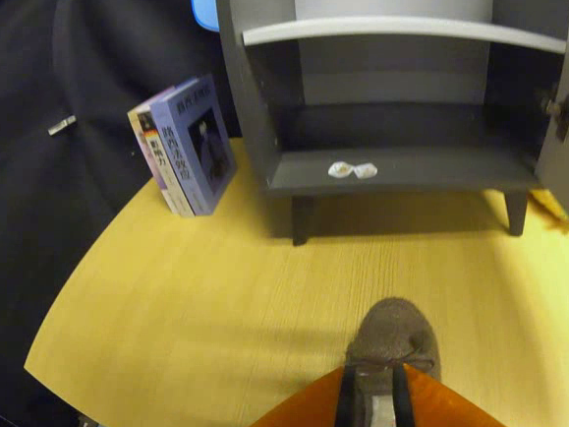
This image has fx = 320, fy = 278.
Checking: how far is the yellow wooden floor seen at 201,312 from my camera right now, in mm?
407 millimeters.

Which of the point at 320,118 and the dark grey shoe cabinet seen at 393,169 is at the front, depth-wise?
The dark grey shoe cabinet seen at 393,169.

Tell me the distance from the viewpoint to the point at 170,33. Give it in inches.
25.6 inches.

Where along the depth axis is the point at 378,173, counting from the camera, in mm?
362 millimeters.

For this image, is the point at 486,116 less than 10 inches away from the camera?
No.

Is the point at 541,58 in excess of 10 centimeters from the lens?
Yes.

